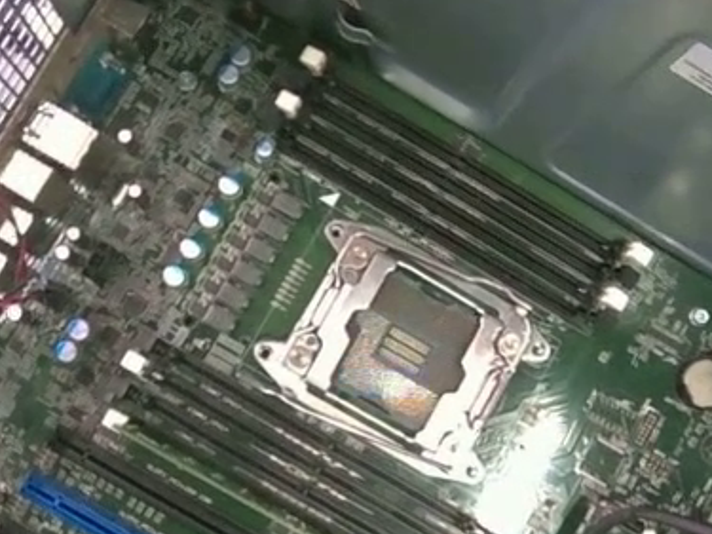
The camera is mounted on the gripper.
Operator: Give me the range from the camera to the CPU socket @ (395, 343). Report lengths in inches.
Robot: 12
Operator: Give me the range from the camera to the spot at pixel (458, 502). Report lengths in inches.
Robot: 11
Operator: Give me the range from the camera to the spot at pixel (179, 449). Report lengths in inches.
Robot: 11
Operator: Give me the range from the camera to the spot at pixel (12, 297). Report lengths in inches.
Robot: 11
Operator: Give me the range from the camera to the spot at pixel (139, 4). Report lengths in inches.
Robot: 11
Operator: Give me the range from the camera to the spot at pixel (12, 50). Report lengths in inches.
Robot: 10
